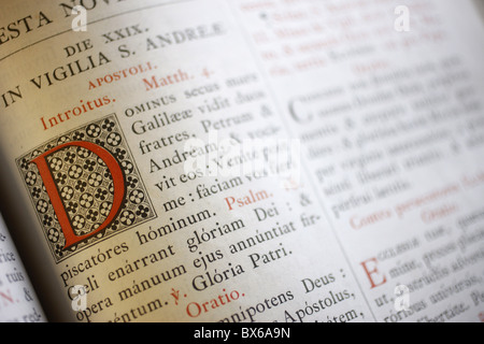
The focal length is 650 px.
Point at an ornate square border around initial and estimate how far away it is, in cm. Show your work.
Location: (85, 187)
Endpoints: (70, 256), (101, 118)
Span in the image = √((101 - 70)² + (256 - 118)²) = 141 px
True span ≈ 3.6 cm
Distance = focal length · true span / span in the image = 650 · 3.6 / 141 = 16.6 cm
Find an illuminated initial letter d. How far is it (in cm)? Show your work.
Location: (57, 197)
Endpoints: (77, 242), (84, 142)
Span in the image = √((84 - 77)² + (242 - 142)²) = 100 px
True span ≈ 2.6 cm
Distance = focal length · true span / span in the image = 650 · 2.6 / 100 = 16.9 cm
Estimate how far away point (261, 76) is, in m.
0.19
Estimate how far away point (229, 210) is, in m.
0.17
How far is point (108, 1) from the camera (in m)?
0.17
